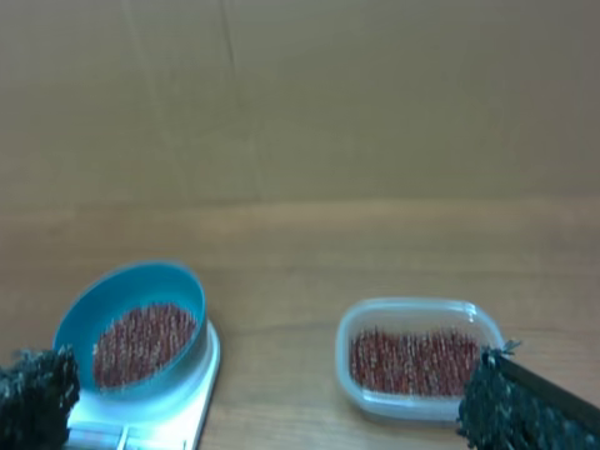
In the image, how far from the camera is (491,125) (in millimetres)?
597

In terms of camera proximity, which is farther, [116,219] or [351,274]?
[116,219]

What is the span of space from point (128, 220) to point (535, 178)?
2.264 feet

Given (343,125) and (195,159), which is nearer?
(343,125)

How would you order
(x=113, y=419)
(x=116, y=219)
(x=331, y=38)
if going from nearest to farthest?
(x=113, y=419)
(x=331, y=38)
(x=116, y=219)

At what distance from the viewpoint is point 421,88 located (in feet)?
1.875

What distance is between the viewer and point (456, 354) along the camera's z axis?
432 mm

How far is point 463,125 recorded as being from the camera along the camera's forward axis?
1.970 ft

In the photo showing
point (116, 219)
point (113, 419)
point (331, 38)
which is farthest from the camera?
point (116, 219)

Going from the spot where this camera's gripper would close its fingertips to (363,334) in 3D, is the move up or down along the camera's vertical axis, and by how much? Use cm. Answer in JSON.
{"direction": "down", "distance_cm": 8.7}

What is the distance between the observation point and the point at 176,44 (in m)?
0.564

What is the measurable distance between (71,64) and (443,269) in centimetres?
62.4

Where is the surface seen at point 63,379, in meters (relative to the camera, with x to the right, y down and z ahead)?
(-0.052, 0.034, 0.085)

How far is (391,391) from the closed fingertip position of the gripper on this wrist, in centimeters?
35.9

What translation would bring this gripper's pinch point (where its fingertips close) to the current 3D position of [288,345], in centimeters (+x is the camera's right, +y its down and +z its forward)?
(-0.9, 11.4, 40.6)

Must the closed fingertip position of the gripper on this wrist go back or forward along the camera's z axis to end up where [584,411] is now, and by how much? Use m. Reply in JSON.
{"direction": "back", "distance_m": 0.027}

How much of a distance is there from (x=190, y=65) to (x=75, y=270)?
14.88 inches

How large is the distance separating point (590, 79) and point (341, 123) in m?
0.325

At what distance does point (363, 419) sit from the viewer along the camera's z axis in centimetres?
42.5

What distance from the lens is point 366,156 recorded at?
649 mm

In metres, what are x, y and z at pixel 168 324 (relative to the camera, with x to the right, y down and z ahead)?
(-0.158, 0.119, 0.476)

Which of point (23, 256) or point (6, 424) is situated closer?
point (6, 424)

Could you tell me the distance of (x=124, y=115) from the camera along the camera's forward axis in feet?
2.108

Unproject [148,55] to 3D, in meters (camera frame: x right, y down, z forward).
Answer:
(-0.222, -0.248, 0.578)

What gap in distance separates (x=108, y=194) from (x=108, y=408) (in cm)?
43.8

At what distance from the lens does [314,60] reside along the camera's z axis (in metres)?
0.561

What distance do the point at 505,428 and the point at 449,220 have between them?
22.99 inches
